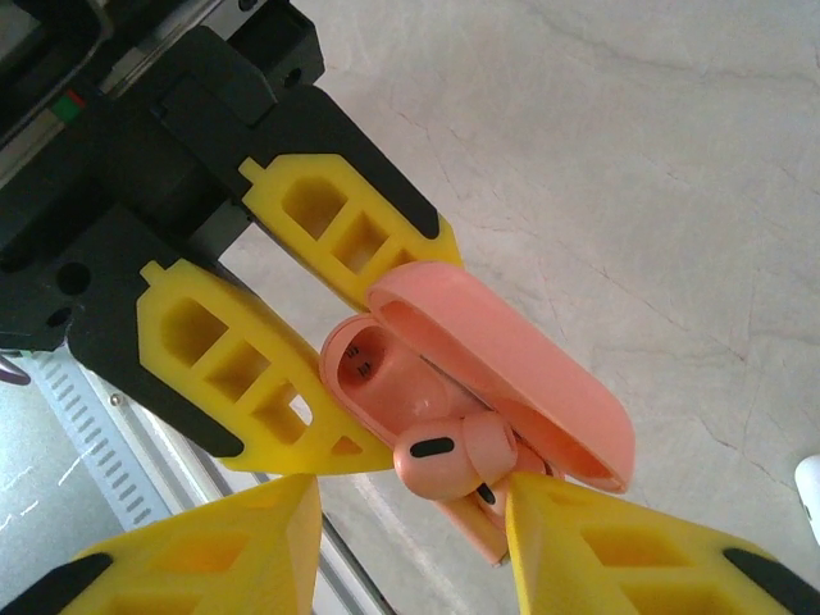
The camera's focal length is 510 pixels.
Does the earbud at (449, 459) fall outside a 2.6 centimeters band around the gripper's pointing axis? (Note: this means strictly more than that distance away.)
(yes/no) no
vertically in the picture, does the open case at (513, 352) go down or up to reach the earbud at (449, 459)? down
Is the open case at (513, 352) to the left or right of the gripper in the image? right
